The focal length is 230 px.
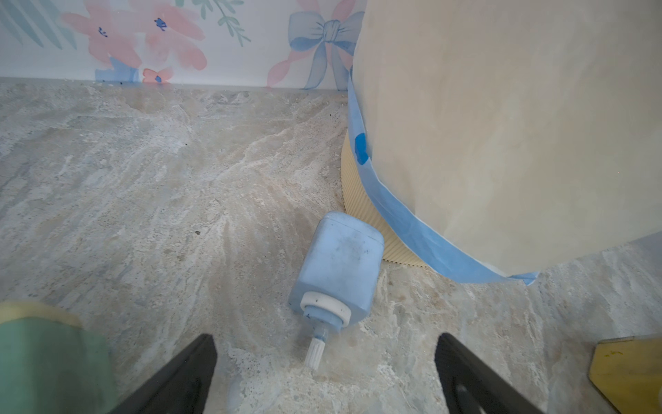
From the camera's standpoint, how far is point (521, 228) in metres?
0.141

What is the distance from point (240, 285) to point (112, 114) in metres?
0.256

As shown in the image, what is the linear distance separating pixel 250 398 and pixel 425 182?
0.629 ft

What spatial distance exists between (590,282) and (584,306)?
5.0cm

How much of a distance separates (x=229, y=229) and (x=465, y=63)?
22.3cm

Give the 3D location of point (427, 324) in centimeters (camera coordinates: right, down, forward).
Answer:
(10.2, 10.8, 23.3)

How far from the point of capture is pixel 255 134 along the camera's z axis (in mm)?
316

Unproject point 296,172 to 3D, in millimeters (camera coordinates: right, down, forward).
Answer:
(-39, -46, 298)

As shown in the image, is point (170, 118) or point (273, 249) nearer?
point (273, 249)

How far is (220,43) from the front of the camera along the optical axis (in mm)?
335

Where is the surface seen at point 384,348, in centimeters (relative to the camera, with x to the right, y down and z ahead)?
(5.3, 11.8, 21.1)

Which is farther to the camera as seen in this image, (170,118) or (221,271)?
(170,118)

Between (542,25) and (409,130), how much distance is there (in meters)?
0.071

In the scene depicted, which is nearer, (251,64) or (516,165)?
(516,165)

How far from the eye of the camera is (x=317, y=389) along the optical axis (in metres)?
0.183

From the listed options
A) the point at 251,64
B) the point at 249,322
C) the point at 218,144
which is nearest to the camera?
the point at 249,322

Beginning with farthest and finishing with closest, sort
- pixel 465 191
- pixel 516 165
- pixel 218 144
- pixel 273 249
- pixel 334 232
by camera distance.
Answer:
pixel 218 144 → pixel 273 249 → pixel 334 232 → pixel 465 191 → pixel 516 165

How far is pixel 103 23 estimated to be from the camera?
0.919 ft

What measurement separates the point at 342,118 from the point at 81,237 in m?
0.341

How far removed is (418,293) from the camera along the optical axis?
249 mm

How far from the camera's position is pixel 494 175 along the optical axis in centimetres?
12.6

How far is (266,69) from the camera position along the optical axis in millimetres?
383

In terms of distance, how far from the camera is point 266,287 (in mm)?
214
